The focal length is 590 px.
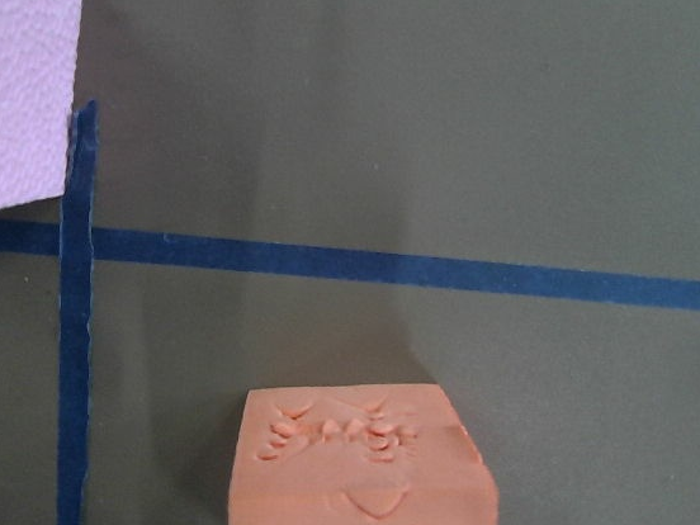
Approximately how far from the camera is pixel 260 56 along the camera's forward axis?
0.548 feet

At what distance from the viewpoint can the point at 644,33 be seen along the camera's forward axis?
0.576ft

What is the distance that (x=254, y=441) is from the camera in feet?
0.510

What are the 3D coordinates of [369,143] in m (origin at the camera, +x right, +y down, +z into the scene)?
(0.006, -0.035, 0.175)

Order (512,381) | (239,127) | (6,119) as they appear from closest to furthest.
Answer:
(6,119) → (239,127) → (512,381)

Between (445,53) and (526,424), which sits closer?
(445,53)

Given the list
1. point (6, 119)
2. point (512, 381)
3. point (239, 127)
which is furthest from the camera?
point (512, 381)

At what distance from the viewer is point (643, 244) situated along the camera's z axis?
189 millimetres

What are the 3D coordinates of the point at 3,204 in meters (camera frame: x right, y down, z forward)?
(-0.079, -0.013, 0.133)

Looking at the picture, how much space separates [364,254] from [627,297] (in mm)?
87

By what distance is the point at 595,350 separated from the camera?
0.640 ft

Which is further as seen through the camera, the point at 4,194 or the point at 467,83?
the point at 467,83

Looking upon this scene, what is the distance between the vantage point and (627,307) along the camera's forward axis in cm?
19.3

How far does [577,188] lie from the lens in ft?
0.602

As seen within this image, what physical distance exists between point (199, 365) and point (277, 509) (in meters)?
0.065

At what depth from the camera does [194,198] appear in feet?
0.569

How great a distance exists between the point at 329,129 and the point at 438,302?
0.208 feet

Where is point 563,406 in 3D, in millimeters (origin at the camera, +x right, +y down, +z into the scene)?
(71, 48, 198)

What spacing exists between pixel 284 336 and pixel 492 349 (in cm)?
6.7

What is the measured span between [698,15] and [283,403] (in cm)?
16.9

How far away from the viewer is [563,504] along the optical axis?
0.674 ft

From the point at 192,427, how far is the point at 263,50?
11.8 cm
